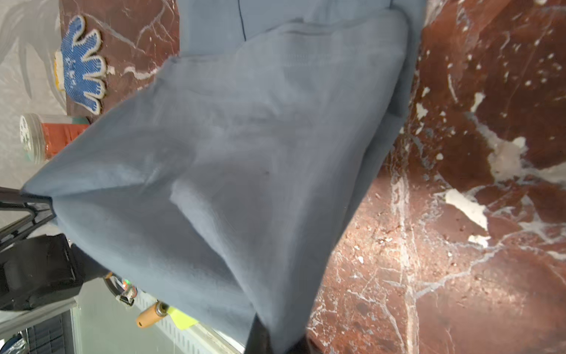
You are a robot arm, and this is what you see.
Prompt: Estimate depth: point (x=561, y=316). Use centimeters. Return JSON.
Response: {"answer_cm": 14.1}

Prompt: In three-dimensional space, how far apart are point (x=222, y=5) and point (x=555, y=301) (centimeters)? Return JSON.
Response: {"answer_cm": 30.5}

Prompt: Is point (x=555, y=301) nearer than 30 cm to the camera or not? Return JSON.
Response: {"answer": true}

